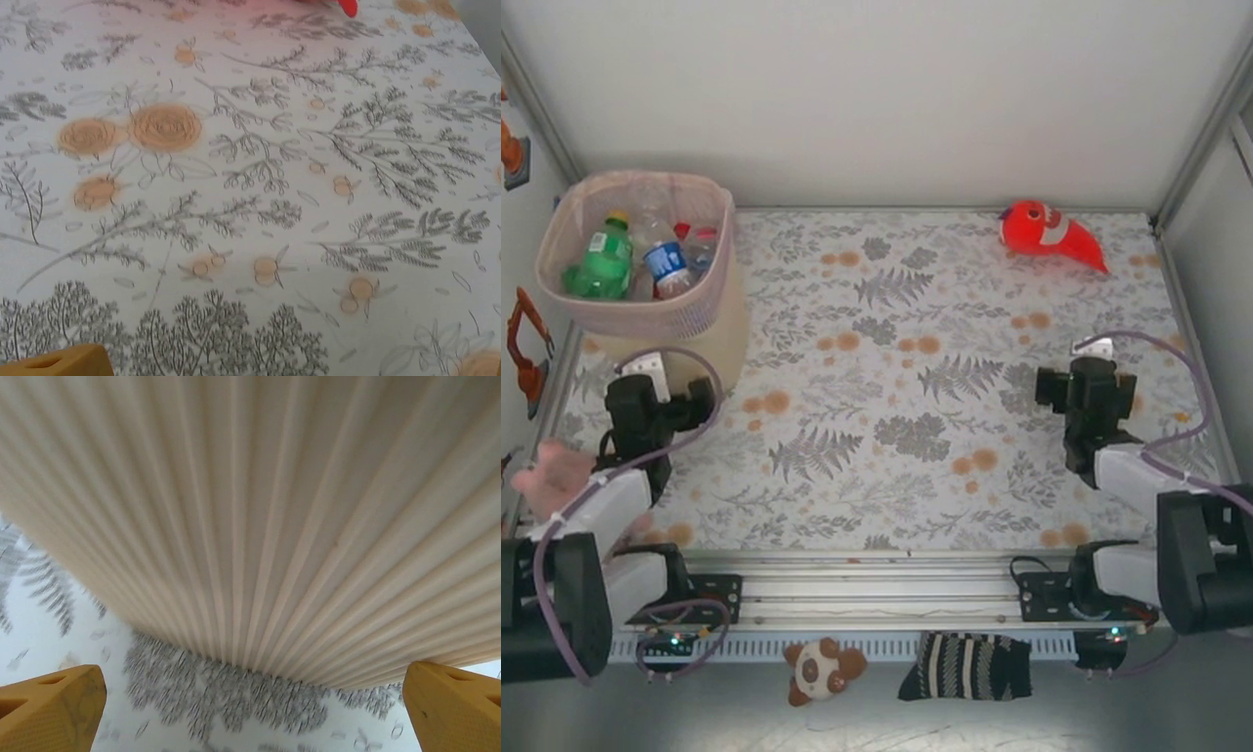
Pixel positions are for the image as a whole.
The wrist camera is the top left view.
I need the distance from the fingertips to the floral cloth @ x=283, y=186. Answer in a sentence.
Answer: The floral cloth @ x=283, y=186 sits 13.2 cm from the gripper's fingertips.
